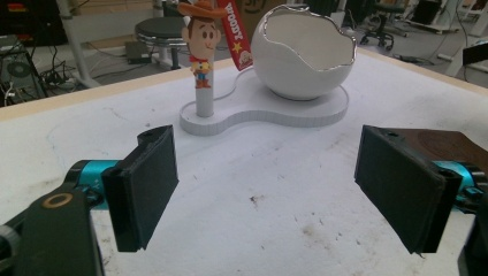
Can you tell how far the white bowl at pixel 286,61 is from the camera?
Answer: 0.286m
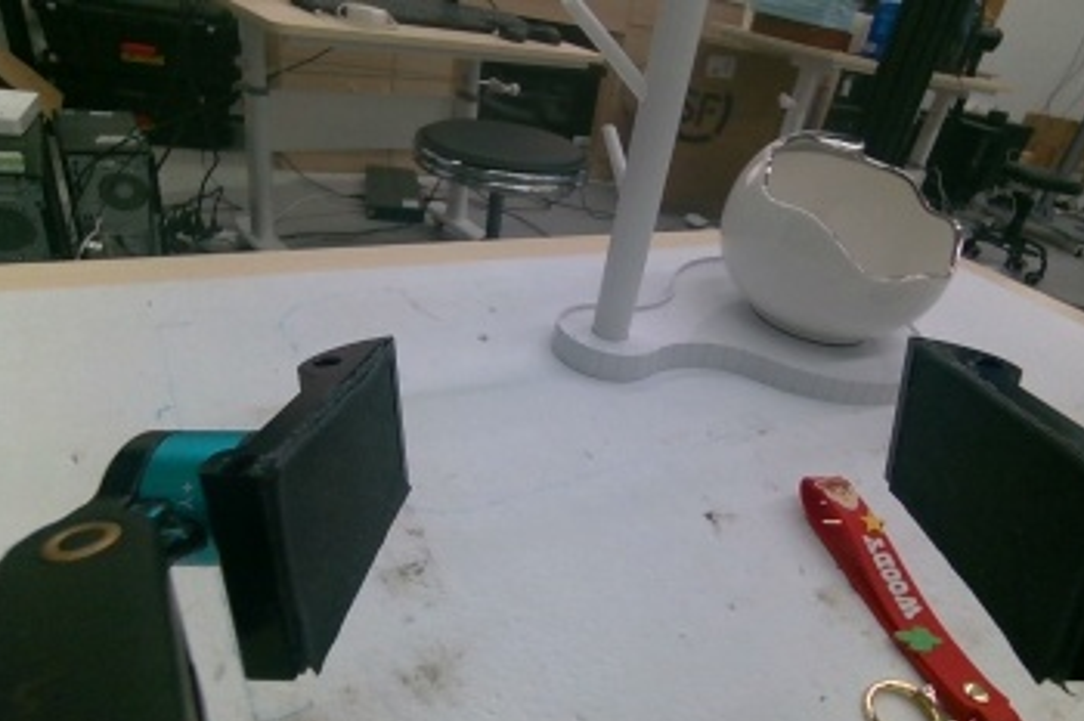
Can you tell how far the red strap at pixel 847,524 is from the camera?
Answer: 0.260m
